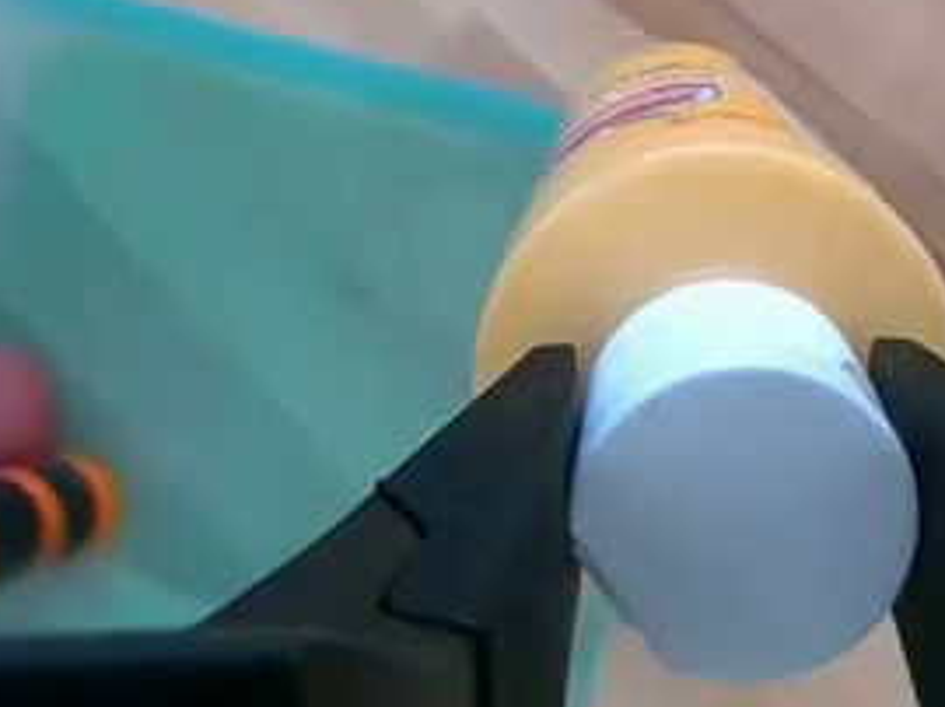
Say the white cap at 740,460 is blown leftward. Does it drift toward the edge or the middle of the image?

The middle.

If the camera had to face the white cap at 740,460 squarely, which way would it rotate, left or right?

Right.

